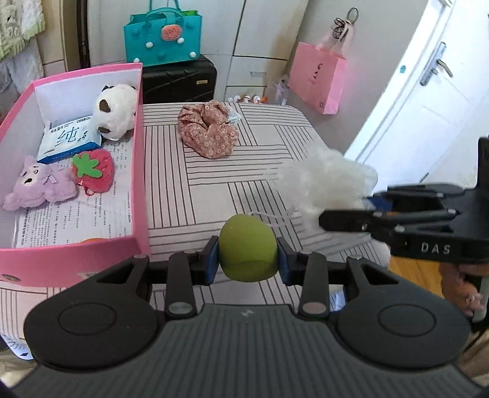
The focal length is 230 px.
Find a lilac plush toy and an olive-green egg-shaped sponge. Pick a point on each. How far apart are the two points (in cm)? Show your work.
Lilac plush toy: at (49, 177), depth ≈ 20.8 cm
Olive-green egg-shaped sponge: at (248, 252), depth ≈ 12.7 cm
Offset across the image ≈ 25.4 cm
Depth offset = 20.8 - 12.7 = 8.1 cm
Distance = √(offset across the image² + depth offset²) = √(25.4² + 8.1²) = 26.7 cm
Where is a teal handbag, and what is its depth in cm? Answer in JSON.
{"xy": [165, 35], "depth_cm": 64.5}
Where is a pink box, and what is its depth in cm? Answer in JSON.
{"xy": [63, 97], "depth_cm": 25.9}
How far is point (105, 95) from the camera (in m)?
0.251
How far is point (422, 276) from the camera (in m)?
1.049
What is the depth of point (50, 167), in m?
0.221
